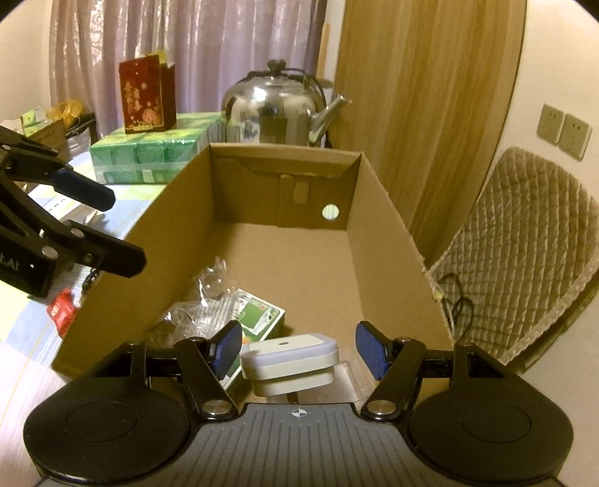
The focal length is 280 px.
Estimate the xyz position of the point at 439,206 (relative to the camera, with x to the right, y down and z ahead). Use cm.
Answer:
(42.3, -16.1, 75.9)

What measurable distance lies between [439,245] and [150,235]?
34.59 inches

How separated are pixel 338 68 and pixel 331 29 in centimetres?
31.9

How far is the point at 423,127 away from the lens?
1.998 ft

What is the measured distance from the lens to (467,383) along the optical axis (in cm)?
6.0

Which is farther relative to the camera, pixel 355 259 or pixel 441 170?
pixel 441 170

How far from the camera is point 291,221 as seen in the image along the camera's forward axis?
416 mm

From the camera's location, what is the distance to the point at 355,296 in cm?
32.9

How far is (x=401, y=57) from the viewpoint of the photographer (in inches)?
19.55

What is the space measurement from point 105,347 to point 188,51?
1.552 metres

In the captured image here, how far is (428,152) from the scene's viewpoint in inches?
25.60

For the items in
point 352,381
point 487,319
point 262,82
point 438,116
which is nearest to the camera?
point 352,381

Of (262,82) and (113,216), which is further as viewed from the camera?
(262,82)

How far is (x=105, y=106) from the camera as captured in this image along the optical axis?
1.196 m

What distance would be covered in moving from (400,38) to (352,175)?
0.437 m

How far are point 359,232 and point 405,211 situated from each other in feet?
1.629

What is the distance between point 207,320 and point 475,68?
79.5cm

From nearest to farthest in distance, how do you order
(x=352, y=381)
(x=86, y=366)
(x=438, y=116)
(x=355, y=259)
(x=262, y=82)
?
(x=86, y=366) < (x=352, y=381) < (x=355, y=259) < (x=262, y=82) < (x=438, y=116)

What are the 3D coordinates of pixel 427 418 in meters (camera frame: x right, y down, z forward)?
(0.029, 0.035, 0.050)

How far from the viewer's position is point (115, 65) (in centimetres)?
105.4

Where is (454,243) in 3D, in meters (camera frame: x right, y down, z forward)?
(0.447, -0.047, 0.719)

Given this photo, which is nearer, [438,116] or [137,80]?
[137,80]

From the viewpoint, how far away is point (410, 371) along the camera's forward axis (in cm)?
7.2
